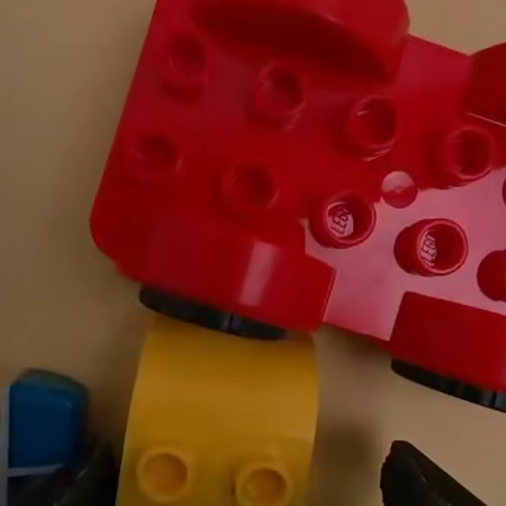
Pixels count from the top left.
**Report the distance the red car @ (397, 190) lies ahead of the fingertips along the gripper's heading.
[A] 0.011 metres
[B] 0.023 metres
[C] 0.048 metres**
A

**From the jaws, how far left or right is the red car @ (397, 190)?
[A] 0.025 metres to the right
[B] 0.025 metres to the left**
A

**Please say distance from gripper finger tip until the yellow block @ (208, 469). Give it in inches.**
0.7 inches

